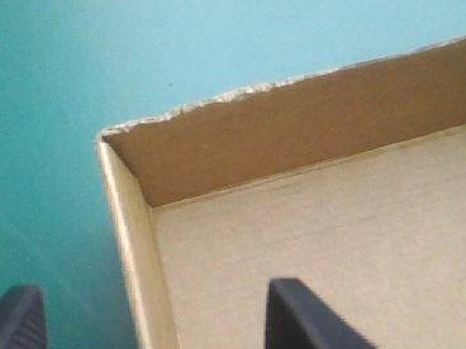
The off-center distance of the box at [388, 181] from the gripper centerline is 108 millimetres right.
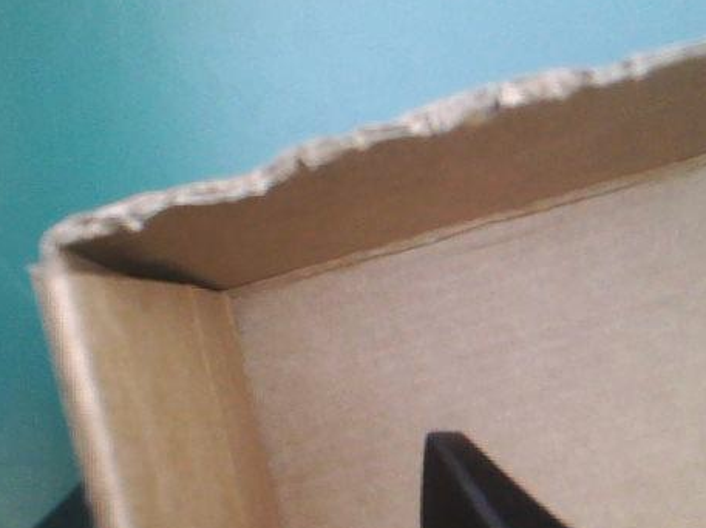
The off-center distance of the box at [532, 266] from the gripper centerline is 55 millimetres right.
